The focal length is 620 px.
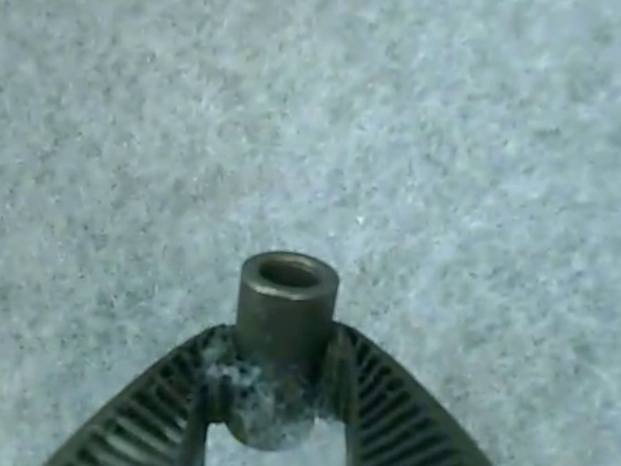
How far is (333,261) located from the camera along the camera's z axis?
0.16 meters

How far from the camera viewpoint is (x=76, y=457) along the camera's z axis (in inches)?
3.42

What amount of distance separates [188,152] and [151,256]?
0.105 feet

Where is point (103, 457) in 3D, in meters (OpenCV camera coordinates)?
(-0.029, 0.032, 0.088)

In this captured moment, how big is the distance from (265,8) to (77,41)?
0.209 feet

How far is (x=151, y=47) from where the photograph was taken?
182 mm

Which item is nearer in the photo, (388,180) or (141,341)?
(388,180)

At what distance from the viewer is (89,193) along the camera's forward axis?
18.8 centimetres

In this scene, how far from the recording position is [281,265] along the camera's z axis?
4.71 inches

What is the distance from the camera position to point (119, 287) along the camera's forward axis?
183 millimetres

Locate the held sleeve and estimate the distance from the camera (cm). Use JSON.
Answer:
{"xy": [284, 307], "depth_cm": 10.7}

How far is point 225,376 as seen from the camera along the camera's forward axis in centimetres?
11.1

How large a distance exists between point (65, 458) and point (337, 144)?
10.1cm

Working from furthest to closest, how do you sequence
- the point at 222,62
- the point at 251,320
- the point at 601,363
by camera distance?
the point at 222,62 → the point at 601,363 → the point at 251,320

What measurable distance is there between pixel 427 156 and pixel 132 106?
0.09m

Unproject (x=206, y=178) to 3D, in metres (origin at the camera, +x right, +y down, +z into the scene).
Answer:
(-0.029, -0.015, 0.174)

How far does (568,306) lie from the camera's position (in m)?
0.14

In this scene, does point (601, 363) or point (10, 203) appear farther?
point (10, 203)
